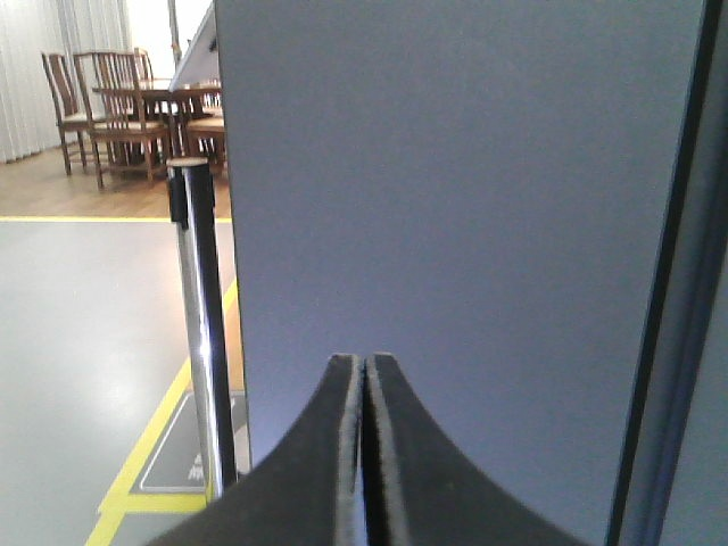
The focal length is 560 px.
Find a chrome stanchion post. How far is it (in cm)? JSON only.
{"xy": [190, 181], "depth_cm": 83.7}
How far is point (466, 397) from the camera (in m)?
0.552
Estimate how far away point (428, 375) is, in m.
0.545
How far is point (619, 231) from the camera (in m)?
0.490
